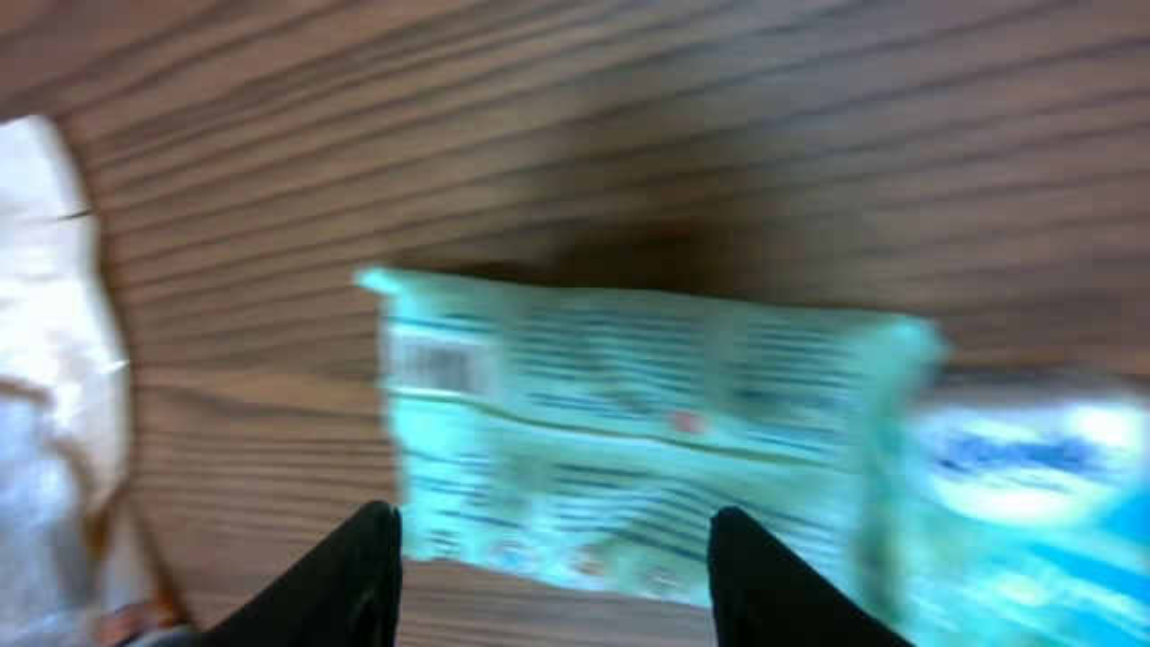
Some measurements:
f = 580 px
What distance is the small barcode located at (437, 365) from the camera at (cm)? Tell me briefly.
The small barcode located at (437, 365) appears at a camera distance of 14 centimetres.
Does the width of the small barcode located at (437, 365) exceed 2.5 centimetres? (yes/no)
No.
